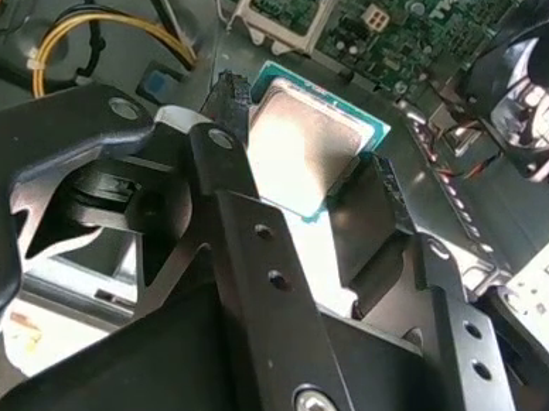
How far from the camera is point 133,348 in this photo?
6.8 centimetres

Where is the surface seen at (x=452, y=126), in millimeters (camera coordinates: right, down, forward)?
(104, -47, 329)

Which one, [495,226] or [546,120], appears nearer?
[546,120]

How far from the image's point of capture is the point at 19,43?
0.328 meters

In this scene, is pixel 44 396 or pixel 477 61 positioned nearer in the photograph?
pixel 44 396

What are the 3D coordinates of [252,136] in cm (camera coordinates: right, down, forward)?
(-0.6, -1.8, 14.7)

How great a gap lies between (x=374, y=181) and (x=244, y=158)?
1.83 inches

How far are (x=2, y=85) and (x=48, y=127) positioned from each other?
26.9 centimetres

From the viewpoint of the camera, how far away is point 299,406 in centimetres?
6.6

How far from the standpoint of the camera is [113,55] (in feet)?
1.098

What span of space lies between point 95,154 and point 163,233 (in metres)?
0.023

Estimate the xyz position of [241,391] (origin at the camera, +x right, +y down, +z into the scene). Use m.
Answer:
(-0.004, 0.022, 0.068)

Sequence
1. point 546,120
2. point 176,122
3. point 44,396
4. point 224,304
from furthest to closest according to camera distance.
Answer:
point 546,120, point 176,122, point 224,304, point 44,396

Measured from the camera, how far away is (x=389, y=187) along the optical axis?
0.467 ft

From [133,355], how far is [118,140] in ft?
0.150

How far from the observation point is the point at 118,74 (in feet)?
1.120

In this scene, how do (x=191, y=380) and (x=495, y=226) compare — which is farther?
(x=495, y=226)

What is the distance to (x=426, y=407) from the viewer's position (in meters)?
0.085

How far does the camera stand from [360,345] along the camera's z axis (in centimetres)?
8.9

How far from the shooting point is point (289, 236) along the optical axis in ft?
0.304

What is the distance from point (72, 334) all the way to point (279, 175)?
0.132 metres

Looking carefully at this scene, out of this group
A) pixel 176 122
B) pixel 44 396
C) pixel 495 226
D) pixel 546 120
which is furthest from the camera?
pixel 495 226
